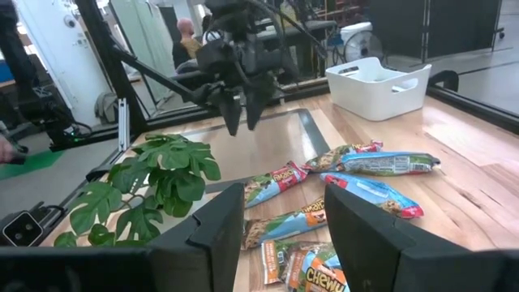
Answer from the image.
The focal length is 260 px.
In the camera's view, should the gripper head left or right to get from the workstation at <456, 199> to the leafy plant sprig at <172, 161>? left
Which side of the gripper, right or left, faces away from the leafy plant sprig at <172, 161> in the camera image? right
